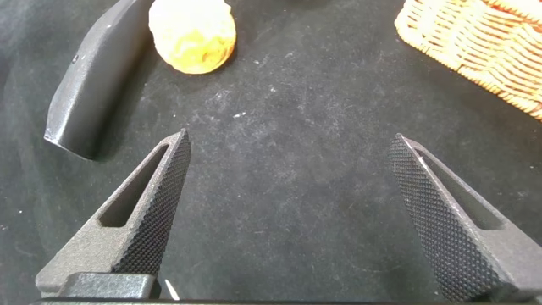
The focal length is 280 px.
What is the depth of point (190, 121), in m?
0.250
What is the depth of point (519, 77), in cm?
17.6
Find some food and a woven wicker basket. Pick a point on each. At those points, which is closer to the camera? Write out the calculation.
Food: pixel (190, 24), depth ≈ 22.9 cm
Woven wicker basket: pixel (478, 34), depth ≈ 17.7 cm
Compare the depths: 17.7 < 22.9
Closer to the camera: woven wicker basket
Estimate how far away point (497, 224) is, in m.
0.078
